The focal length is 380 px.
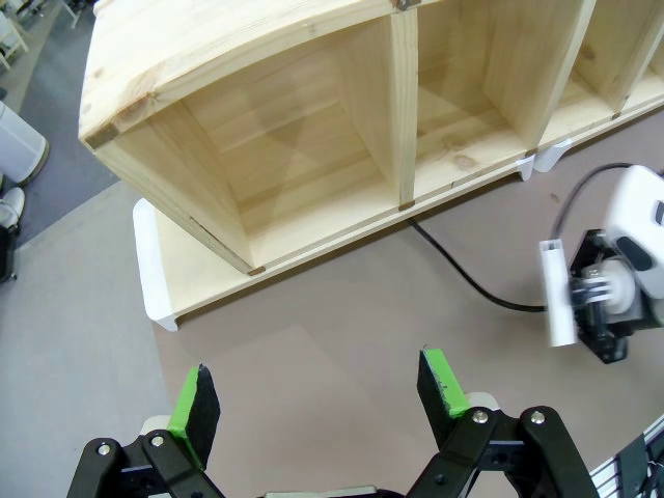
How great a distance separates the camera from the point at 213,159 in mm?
434

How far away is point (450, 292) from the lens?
0.450 m

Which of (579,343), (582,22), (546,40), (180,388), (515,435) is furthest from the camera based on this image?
(180,388)

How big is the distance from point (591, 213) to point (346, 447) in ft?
1.505

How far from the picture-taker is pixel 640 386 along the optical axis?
35.4cm

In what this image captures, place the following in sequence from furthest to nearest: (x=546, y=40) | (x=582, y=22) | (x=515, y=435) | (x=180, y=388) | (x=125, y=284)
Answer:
1. (x=125, y=284)
2. (x=180, y=388)
3. (x=546, y=40)
4. (x=582, y=22)
5. (x=515, y=435)

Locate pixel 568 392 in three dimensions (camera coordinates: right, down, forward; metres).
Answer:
(0.292, 0.171, 0.379)

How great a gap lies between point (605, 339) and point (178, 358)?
1.695 ft

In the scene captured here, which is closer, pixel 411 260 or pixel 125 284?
pixel 411 260

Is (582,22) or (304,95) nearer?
(582,22)

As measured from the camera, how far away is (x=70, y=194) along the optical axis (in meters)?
1.161

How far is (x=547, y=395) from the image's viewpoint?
1.259ft

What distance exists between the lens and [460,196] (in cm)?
48.8

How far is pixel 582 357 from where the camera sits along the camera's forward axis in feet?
1.274

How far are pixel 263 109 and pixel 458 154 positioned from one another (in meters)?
0.251

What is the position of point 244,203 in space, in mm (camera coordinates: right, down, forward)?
(-110, -64, 461)

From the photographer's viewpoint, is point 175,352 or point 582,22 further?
point 175,352

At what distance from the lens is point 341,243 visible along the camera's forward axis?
1.457 ft

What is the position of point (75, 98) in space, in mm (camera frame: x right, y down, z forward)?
(-1248, -762, 1416)

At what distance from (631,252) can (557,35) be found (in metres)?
0.217

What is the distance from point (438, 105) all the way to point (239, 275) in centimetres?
33.7

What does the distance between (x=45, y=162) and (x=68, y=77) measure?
2.018 ft

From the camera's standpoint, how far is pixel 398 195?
406mm
